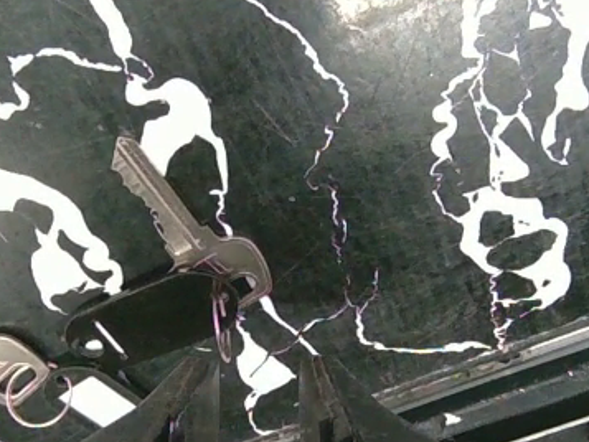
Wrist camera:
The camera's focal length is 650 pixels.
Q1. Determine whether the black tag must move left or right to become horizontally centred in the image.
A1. Right

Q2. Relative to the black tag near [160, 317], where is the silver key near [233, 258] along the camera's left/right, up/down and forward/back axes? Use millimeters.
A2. Right 19mm, up 15mm, back 7mm

